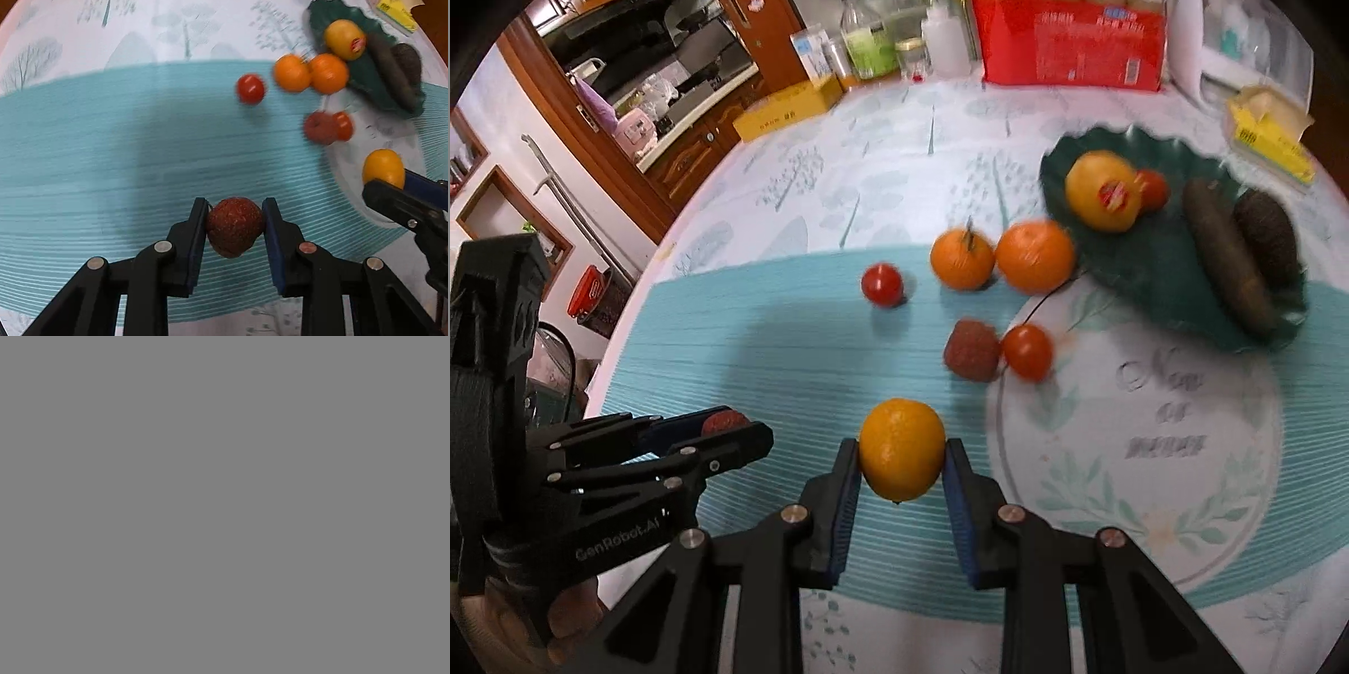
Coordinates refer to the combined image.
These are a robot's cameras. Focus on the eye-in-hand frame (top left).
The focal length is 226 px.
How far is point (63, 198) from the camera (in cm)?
14.3
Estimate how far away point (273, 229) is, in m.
0.093
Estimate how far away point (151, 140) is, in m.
0.178
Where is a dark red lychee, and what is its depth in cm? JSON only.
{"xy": [233, 227], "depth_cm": 10.4}
